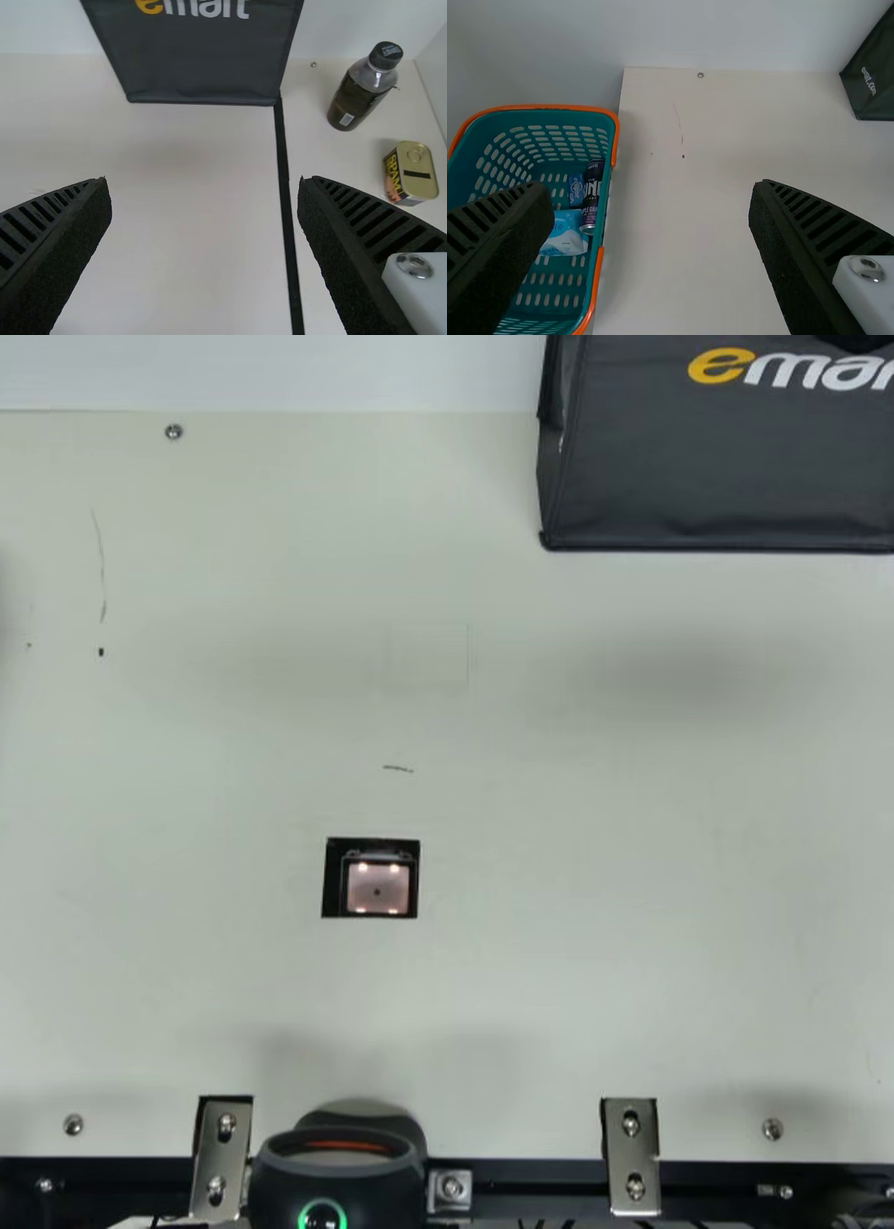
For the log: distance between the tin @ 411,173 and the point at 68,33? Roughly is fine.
approximately 0.69 m
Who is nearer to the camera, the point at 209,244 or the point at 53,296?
the point at 53,296
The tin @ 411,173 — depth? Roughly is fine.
approximately 0.43 m
